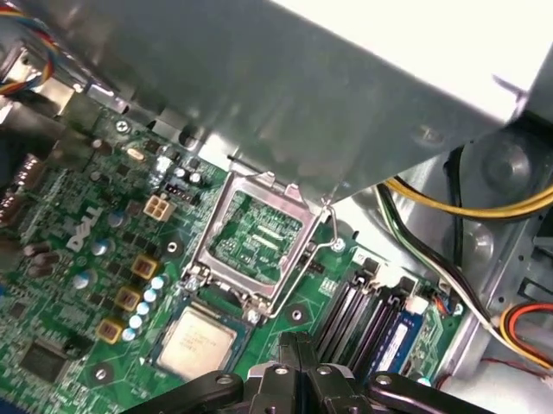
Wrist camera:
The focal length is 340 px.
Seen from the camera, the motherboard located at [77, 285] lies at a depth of 6.7 inches.
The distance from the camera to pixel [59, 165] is 6.5 inches.
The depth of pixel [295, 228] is 7.3 inches.
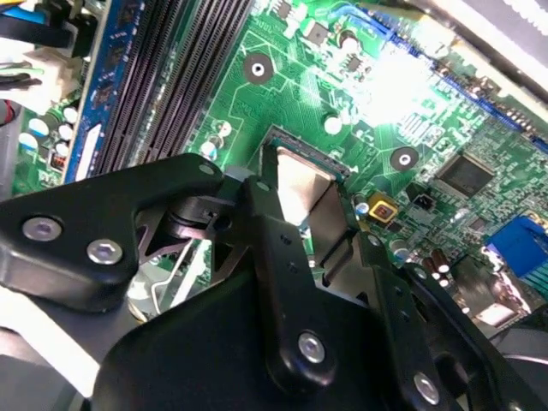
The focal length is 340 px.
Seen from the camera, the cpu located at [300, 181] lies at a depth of 6.0 inches.
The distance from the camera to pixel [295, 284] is 3.0 inches.
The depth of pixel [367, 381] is 2.8 inches.
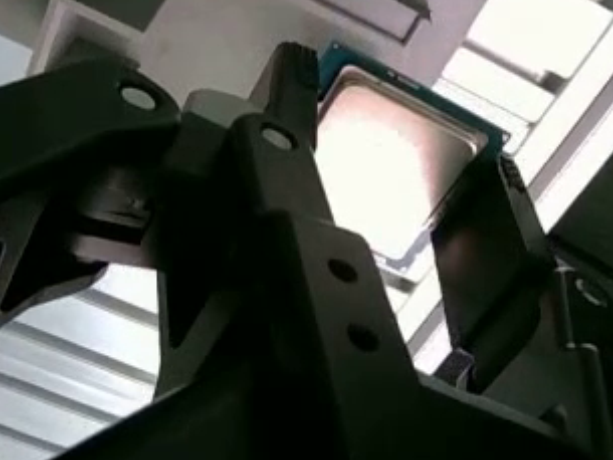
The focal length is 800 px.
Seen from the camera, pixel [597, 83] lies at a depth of 12.4 inches.
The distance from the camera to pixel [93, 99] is 4.2 inches.
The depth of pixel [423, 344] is 15.8 inches.
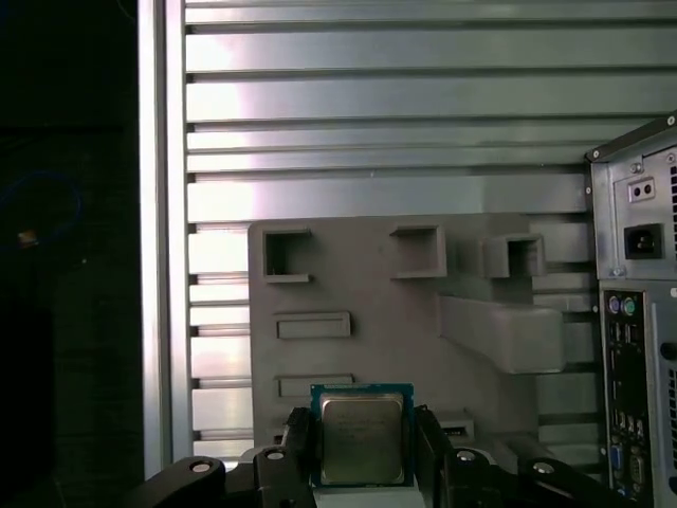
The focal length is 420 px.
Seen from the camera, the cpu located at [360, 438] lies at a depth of 5.7 inches.
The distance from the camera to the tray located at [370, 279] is 12.6 inches.
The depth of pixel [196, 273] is 12.7 inches.
